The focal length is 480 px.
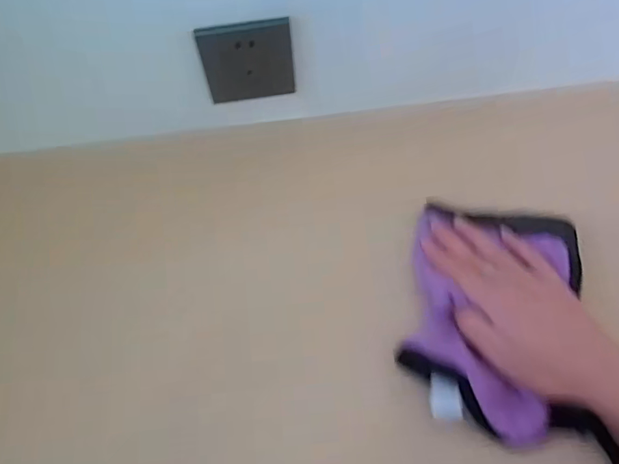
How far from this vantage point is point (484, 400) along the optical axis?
346mm

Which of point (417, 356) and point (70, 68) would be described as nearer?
point (417, 356)

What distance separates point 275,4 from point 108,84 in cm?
28.2

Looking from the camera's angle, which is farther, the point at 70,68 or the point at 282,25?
the point at 70,68

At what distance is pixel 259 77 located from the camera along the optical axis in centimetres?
45.3

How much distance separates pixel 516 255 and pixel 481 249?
2.8 cm

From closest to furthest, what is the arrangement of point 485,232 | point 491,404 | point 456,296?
point 491,404 < point 456,296 < point 485,232

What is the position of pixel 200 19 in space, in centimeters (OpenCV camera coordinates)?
(-15.8, -30.9, 67.1)

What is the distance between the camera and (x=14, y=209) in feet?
1.869

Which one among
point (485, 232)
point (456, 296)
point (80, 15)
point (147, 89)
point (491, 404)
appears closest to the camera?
point (491, 404)

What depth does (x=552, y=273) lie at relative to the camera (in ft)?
1.276

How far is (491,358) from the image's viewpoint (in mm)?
354

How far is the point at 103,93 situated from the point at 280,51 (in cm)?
29.9

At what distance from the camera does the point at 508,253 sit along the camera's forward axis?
403 mm

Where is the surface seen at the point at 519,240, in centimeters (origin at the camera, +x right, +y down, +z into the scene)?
(17.7, 0.6, 41.3)

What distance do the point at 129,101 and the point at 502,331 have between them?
0.535m

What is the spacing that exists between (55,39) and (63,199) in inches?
7.73

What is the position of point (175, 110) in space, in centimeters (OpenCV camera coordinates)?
(-19.3, -17.6, 67.1)

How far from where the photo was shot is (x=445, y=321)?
0.375 metres

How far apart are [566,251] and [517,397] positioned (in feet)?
0.424

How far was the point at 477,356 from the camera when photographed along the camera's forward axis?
1.172 ft

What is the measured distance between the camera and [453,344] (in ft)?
1.192

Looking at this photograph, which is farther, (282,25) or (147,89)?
(147,89)
